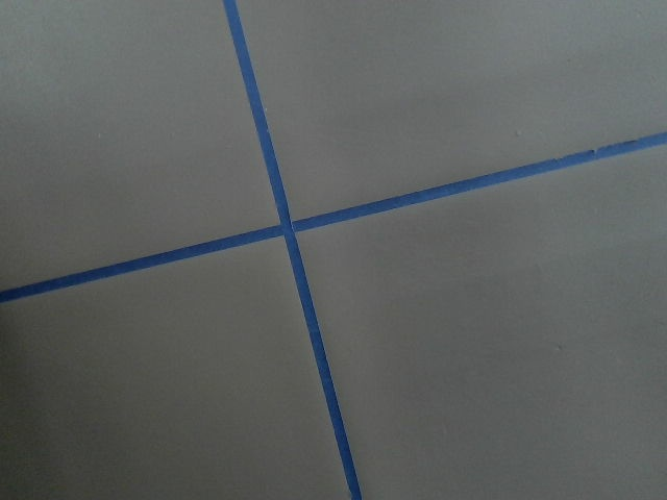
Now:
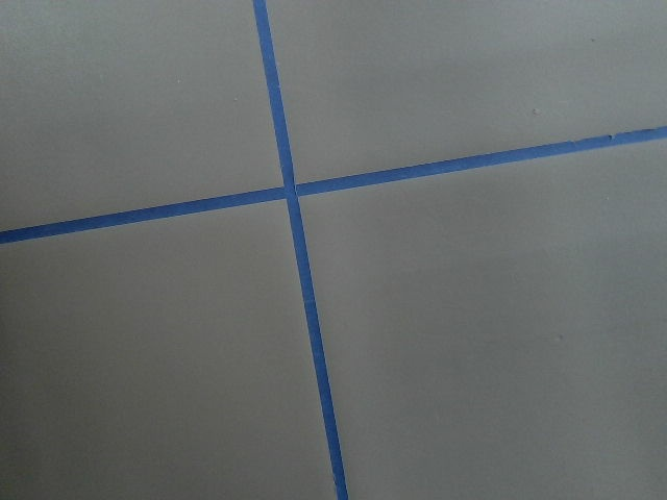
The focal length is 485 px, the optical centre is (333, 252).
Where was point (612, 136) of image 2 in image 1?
[594, 151]
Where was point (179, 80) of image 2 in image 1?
[173, 132]
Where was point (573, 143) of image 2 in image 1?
[557, 160]
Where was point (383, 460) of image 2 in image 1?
[396, 476]
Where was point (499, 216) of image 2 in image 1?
[490, 236]
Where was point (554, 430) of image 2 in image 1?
[560, 437]
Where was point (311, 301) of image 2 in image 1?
[315, 331]
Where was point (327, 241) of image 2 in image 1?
[326, 272]
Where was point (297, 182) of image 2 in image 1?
[293, 220]
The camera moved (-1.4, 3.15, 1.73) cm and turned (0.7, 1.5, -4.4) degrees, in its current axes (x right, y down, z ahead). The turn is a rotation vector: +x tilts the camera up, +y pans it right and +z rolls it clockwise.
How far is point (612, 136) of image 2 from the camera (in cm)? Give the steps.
Same point in image 1: (594, 151)
Lens distortion: small
Corrected for the turn = (594, 151) rotated by (-0.7, -1.5, 4.4) degrees = (584, 178)
Disparity in y = 178 − 136 = 42 px
Pixels from centre = 178 − 252 = -74 px
Depth = (focal length × move down − pixels from centre × move ahead) ÷ disparity = (485 × 3.15 − (-74) × 1.73) ÷ 42 = (1527.75 − (-128.02)) ÷ 42 = 1655.77 ÷ 42 = 39.4 cm
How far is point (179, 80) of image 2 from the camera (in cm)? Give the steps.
Same point in image 1: (173, 132)
Lens distortion: small
Corrected for the turn = (173, 132) rotated by (-0.7, -1.5, 4.4) degrees = (169, 125)
Disparity in y = 125 − 80 = 45 px
Pixels from centre = 125 − 252 = -127 px
Depth = (focal length × move down − pixels from centre × move ahead) ÷ disparity = (485 × 3.15 − (-127) × 1.73) ÷ 45 = (1527.75 − (-219.71)) ÷ 45 = 1747.46 ÷ 45 = 38.8 cm
